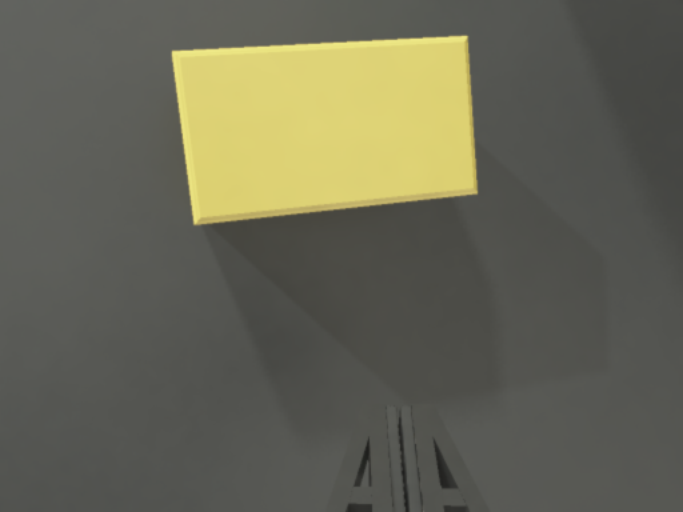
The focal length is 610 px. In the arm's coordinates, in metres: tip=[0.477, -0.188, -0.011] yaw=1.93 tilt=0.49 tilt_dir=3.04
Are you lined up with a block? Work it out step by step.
Block: at (324, 126)
Spot straight below the gripper: (335, 341)
Error right in the picture ≈ -0.011 m
Error up in the picture ≈ 0.052 m
Picture right, in the arm's axes = (cos(yaw), sin(yaw)) = (cos(1.93), sin(1.93)) = (-0.352, 0.936)
Picture up, in the arm's axes = (-sin(yaw), cos(yaw)) = (-0.936, -0.352)
Move = error right · picture right + error up · picture up = -0.011 · (-0.352, 0.936) + 0.052 · (-0.936, -0.352) = (-0.045, -0.029) m
Target = tip + move = (0.477, -0.188) + (-0.045, -0.029) = (0.432, -0.217) m
Distance to move = √((-0.045)² + (-0.029)²) = 0.054 m
Lined up (within 0.02 m)? 0.054 ≥ 0.02, so no
